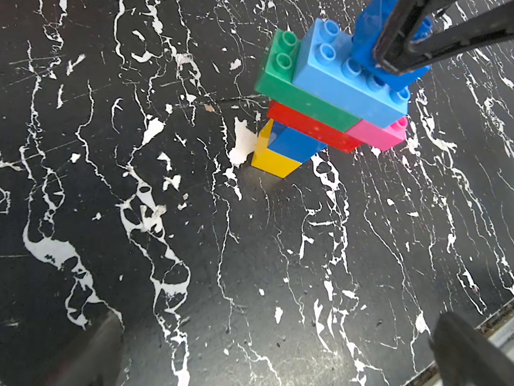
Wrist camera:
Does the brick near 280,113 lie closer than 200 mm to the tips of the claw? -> Yes.
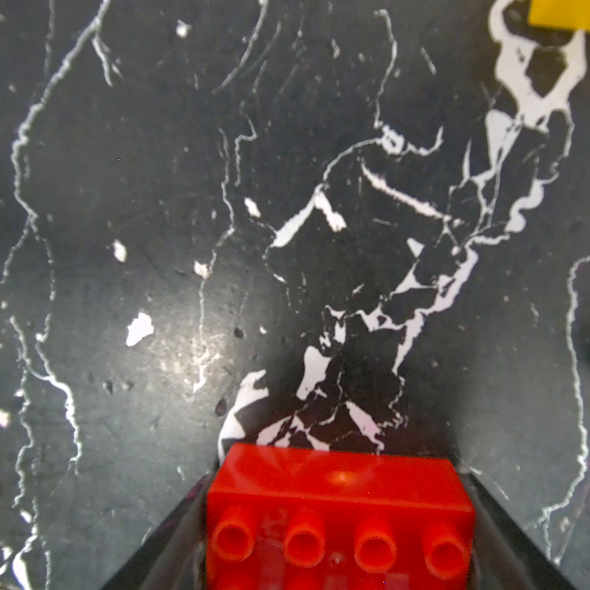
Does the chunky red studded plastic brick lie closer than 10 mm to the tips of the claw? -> No.
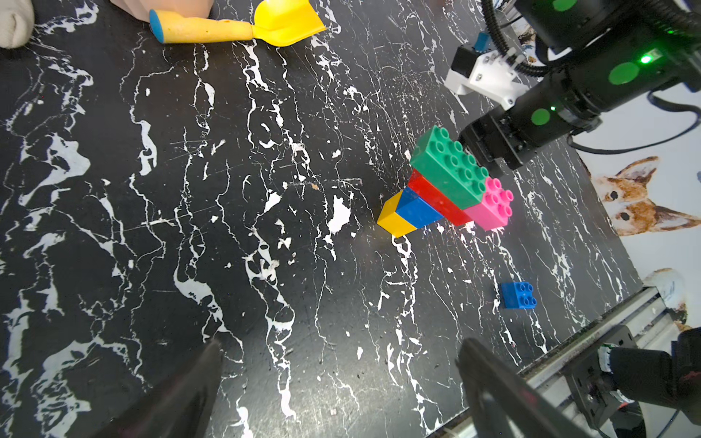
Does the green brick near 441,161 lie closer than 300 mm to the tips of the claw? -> Yes.
